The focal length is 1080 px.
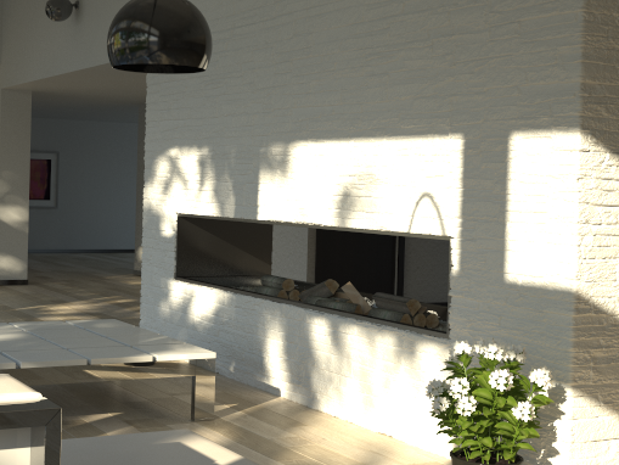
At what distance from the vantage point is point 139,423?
4.75m

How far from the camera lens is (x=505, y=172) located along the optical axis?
162 inches

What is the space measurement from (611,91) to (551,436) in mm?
1225

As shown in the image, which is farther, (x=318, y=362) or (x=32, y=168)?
(x=32, y=168)

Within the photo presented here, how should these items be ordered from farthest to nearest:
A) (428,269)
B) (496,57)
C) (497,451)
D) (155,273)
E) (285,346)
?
(428,269) → (155,273) → (285,346) → (496,57) → (497,451)

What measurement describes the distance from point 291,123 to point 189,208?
1.24 metres

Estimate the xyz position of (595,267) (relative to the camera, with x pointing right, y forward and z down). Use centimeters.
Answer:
(99, 389, 12)

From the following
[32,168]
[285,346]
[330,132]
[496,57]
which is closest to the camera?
[496,57]

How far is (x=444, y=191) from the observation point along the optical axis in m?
4.43

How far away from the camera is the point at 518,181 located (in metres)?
4.06

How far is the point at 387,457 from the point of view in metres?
4.37

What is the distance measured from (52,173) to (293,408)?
35.7 ft

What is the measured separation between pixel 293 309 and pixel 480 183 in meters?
1.48

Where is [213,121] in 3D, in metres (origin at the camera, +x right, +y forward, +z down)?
(-0.55, 6.15, -0.64)

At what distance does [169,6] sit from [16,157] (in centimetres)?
818

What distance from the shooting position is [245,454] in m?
4.29

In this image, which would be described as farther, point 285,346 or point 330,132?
point 285,346

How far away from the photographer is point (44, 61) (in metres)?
9.24

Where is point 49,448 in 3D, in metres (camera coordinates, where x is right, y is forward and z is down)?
(-0.48, 1.97, 0.40)

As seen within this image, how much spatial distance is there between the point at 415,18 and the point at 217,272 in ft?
8.66

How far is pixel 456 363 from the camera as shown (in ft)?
12.5

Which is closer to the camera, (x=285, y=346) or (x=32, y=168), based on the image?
(x=285, y=346)

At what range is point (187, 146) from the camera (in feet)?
21.1
